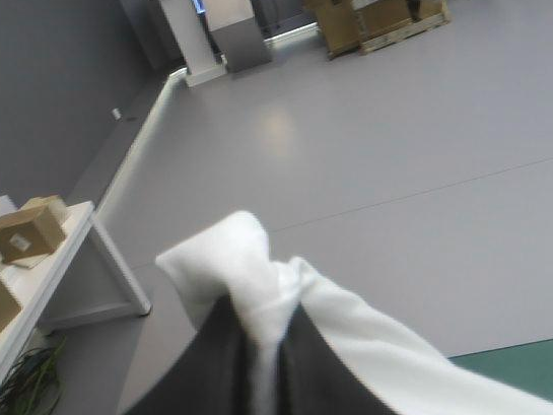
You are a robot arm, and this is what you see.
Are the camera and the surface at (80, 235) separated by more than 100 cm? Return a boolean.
true
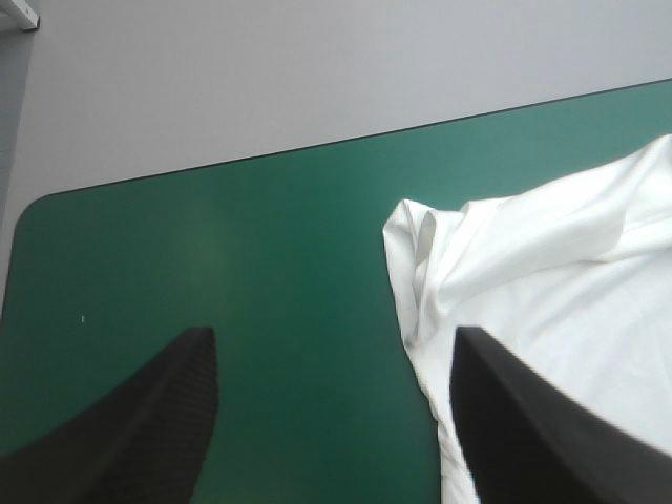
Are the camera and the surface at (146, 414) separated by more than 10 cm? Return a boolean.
false
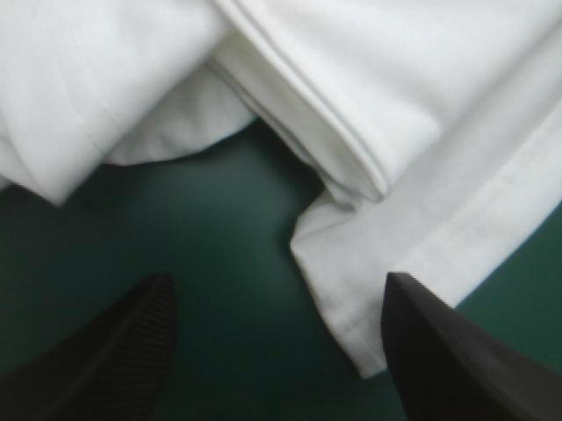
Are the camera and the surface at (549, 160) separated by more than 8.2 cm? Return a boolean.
true
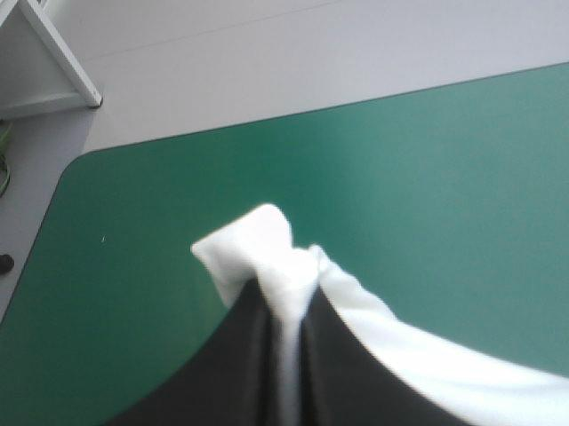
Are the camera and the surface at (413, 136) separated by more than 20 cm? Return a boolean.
true
